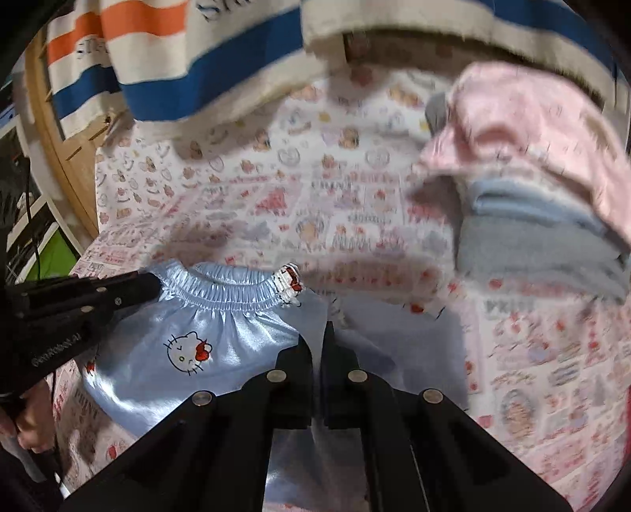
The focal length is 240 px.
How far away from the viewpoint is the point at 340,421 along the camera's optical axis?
0.215 ft

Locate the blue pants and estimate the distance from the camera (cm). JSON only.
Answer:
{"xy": [237, 335], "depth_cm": 13.2}

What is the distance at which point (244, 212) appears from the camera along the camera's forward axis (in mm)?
277

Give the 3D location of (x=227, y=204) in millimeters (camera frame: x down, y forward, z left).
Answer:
(-80, 297, 115)

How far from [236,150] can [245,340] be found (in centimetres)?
32.4

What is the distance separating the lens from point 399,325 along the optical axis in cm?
13.8

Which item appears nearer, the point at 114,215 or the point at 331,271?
the point at 331,271

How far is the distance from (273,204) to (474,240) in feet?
0.716

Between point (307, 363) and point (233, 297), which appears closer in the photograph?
point (307, 363)

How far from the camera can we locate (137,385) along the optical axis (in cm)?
11.2

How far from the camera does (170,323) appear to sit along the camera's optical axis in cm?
14.1

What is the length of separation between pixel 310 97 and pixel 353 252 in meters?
0.216

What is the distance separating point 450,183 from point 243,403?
329 millimetres

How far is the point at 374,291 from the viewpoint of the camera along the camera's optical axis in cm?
18.2

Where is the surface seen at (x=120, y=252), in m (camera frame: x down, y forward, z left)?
(-0.020, 0.282, 0.300)

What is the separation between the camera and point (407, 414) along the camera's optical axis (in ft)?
0.210

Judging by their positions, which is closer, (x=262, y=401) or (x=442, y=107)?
(x=262, y=401)

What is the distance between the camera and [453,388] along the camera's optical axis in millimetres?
109
